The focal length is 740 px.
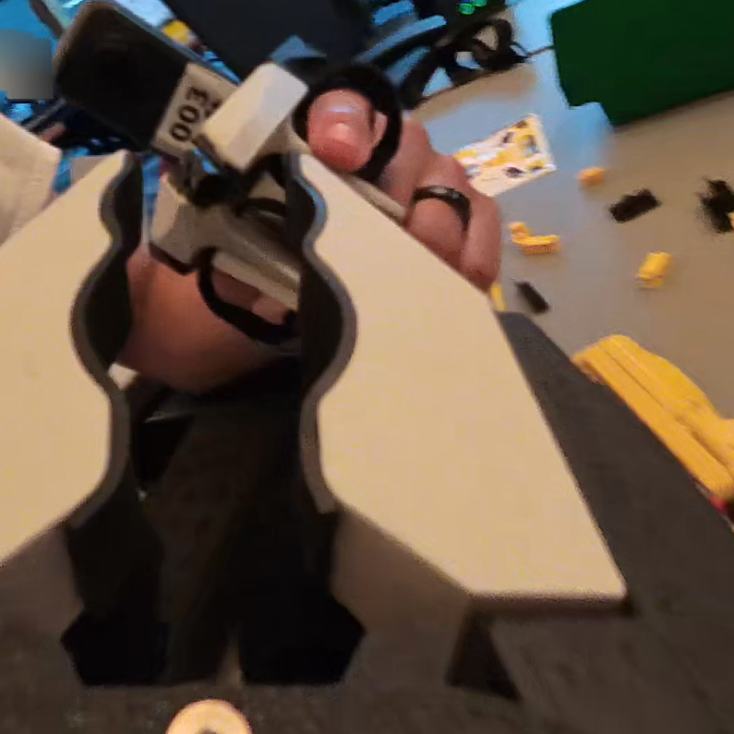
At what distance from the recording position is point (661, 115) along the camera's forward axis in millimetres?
545

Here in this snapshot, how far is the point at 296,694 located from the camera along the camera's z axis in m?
0.057

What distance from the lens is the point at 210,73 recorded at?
0.949 feet

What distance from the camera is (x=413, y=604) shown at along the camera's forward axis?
72mm

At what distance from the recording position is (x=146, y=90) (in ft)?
0.928

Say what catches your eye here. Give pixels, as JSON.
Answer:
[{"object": "half-built yellow model", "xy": [699, 455]}]

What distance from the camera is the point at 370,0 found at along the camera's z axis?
3.308 m

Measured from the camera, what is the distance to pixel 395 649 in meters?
0.066

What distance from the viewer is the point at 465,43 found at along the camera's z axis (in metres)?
0.811
